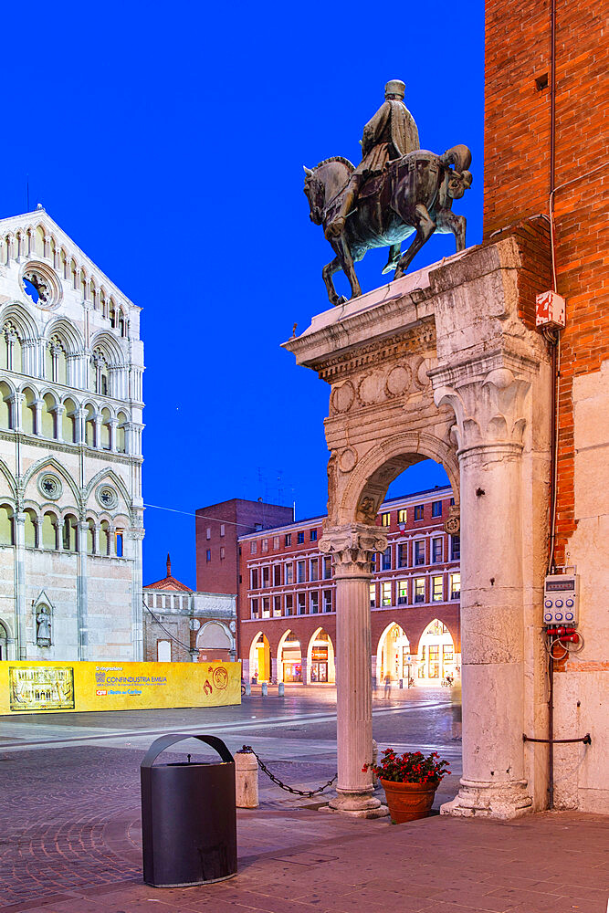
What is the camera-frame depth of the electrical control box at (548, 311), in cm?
900.0
